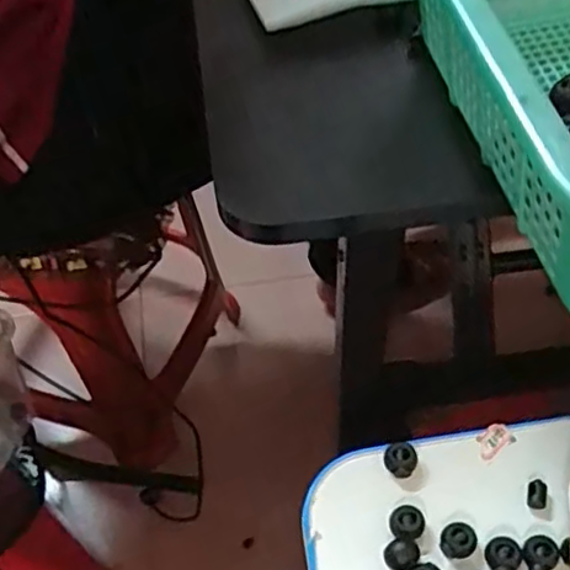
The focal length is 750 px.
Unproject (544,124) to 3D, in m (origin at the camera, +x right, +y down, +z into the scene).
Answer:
(0.089, -0.054, 0.260)

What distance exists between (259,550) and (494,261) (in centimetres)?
64.6

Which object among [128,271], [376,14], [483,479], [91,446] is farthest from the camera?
[91,446]

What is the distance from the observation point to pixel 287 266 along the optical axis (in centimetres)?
130.5

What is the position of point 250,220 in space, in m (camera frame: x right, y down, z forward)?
(-0.017, -0.030, 0.371)

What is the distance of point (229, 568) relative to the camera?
1006mm

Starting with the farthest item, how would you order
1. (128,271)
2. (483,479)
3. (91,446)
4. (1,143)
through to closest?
(91,446) → (128,271) → (1,143) → (483,479)

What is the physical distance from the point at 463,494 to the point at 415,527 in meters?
0.038

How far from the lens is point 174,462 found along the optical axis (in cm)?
109.0

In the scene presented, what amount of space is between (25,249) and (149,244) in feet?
0.402

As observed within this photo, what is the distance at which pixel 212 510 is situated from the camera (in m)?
1.056

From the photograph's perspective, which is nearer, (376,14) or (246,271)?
(376,14)

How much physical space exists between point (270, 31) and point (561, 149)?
0.794 feet

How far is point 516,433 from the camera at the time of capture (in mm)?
406

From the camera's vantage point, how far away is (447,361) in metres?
0.581

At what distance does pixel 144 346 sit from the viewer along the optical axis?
3.996ft

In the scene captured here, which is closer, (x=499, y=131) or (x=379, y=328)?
(x=499, y=131)

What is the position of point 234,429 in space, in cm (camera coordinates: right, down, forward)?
(-7.7, 22.3, 113.7)

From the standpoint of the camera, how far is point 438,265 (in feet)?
1.762

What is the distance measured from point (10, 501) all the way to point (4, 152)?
33.9 centimetres

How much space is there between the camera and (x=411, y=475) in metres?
0.391

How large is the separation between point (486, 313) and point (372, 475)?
219 millimetres

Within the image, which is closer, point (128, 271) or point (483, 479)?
point (483, 479)
